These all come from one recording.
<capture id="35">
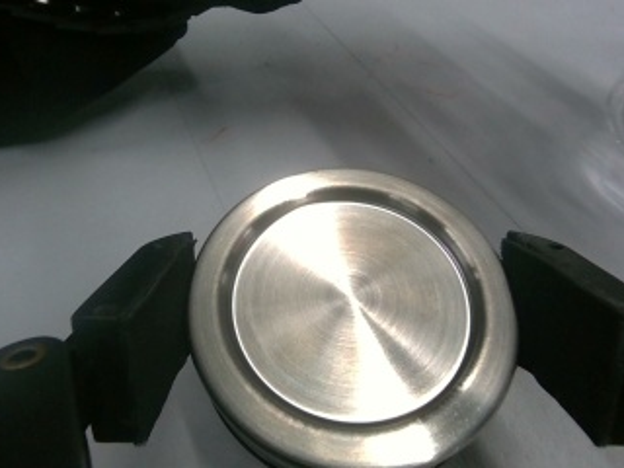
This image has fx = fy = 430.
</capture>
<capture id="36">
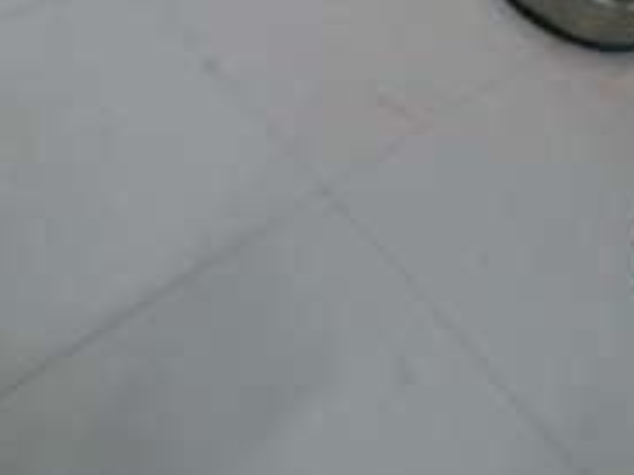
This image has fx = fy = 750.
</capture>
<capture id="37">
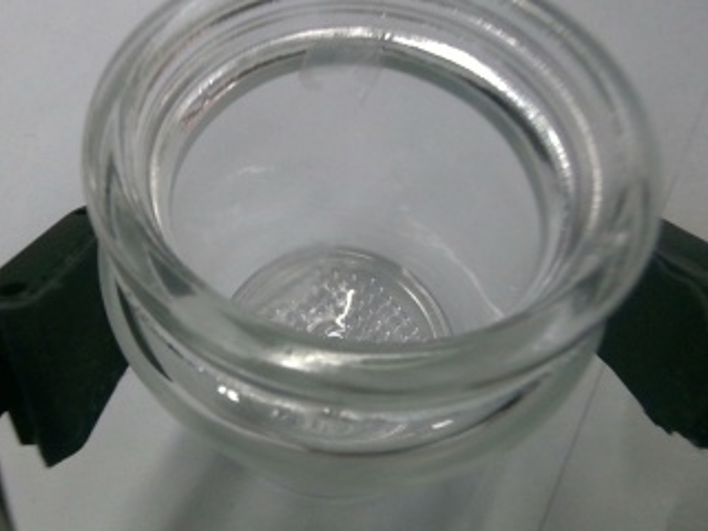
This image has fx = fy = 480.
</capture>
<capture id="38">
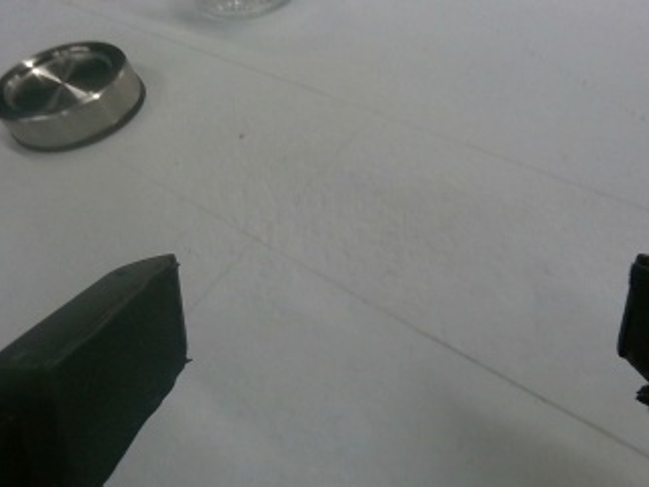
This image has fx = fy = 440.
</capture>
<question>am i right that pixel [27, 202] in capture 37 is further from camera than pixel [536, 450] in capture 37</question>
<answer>Yes.</answer>
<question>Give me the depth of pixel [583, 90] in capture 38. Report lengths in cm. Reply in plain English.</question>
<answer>It's 21.1 centimetres away.</answer>
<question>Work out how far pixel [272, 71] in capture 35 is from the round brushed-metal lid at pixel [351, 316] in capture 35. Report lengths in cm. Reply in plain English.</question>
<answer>~16.4 centimetres</answer>
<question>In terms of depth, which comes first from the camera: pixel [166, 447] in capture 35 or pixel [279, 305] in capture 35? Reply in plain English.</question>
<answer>The nearer one is pixel [279, 305] in capture 35.</answer>
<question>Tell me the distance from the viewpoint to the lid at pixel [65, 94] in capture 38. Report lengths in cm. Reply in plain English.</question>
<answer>23.8 centimetres or so.</answer>
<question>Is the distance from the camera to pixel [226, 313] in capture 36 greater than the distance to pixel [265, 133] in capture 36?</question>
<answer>No.</answer>
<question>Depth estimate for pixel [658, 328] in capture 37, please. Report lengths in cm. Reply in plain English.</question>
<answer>Maybe 7.6 centimetres.</answer>
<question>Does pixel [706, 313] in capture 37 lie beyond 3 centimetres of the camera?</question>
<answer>Yes.</answer>
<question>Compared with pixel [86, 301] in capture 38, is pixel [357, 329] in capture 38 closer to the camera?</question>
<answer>No.</answer>
